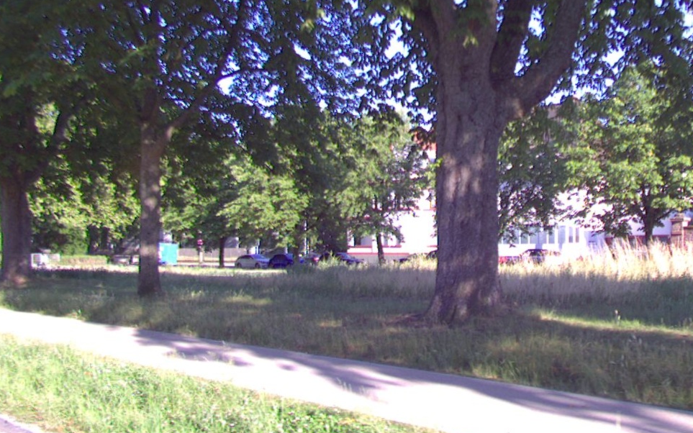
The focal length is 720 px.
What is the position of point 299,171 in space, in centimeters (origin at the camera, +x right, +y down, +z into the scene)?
(-122, -117, 1994)

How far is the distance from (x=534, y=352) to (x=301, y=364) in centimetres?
334

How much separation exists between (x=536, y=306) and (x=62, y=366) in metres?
8.45

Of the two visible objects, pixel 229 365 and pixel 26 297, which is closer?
pixel 229 365

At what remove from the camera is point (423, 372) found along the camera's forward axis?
8.79 m

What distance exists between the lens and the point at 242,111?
21.7 meters

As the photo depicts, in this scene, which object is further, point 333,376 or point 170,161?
point 170,161

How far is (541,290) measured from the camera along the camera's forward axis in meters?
16.6

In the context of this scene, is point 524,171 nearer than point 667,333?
No

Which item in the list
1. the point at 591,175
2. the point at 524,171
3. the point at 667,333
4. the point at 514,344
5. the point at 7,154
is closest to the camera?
the point at 514,344

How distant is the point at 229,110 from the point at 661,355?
628 inches

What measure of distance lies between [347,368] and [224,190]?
42.6ft

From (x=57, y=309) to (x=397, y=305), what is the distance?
997cm

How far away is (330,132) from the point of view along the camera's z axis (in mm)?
20786

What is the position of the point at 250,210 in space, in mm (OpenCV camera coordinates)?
(-6852, -407, 54882)

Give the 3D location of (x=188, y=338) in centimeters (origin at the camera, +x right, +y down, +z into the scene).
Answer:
(-271, 208, 1313)

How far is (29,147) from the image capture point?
28.3 metres

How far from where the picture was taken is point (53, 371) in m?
10.3

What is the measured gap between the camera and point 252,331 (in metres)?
13.3

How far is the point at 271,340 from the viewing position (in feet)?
38.9

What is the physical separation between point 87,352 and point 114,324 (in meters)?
3.54

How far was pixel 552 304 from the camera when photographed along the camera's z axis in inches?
580

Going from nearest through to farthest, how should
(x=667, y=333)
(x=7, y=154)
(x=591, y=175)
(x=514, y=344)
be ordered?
(x=514, y=344), (x=667, y=333), (x=7, y=154), (x=591, y=175)
